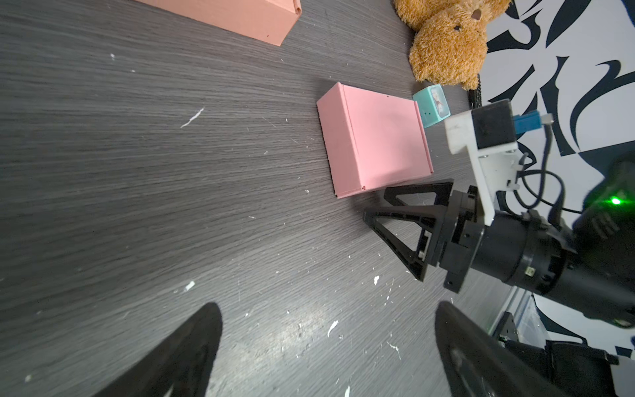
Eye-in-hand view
If the orange box near x=263, y=20 were picked up and set down at the pink box near x=373, y=134, which way would it have moved across the image: left or right? -> right
quick one: in the image, would the orange box near x=263, y=20 go down or up to get to the pink box near x=373, y=134? -> down
If the fingers spread to 1.8in, is the pink box near x=373, y=134 too wide for them? -> yes
